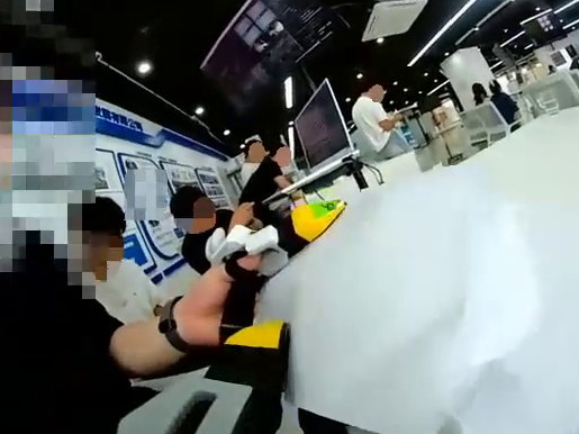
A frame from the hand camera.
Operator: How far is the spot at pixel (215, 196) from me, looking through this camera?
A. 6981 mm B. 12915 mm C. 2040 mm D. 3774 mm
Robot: D. 3774 mm
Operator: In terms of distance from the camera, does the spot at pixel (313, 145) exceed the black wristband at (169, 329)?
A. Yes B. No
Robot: A. Yes
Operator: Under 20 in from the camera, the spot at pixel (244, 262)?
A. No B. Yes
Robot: B. Yes
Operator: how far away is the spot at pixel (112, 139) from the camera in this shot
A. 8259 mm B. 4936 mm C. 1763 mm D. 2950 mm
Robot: C. 1763 mm
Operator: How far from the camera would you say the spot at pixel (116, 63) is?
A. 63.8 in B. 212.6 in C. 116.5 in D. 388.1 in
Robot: A. 63.8 in
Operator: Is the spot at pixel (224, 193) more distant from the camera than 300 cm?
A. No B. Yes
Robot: B. Yes
